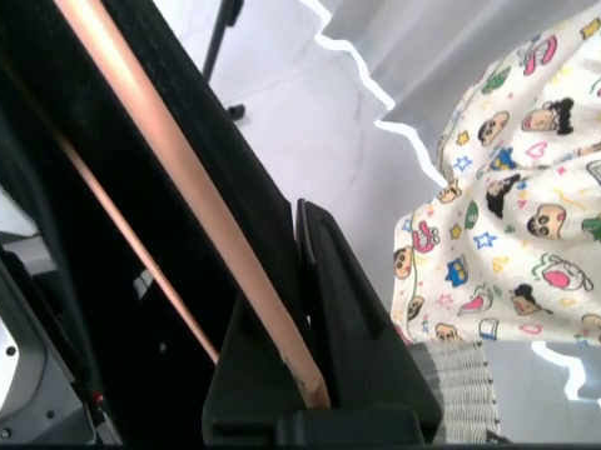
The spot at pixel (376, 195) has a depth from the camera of 1463 mm.
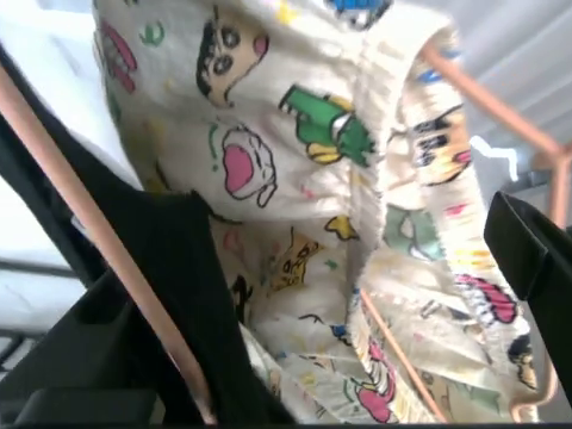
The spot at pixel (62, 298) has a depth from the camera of 960 mm.
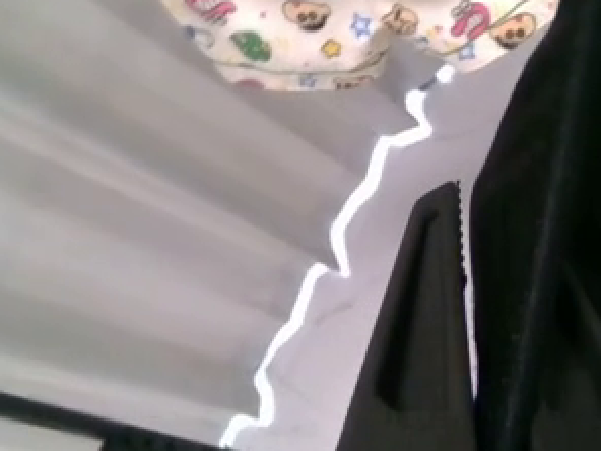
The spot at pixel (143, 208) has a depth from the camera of 1474 mm.
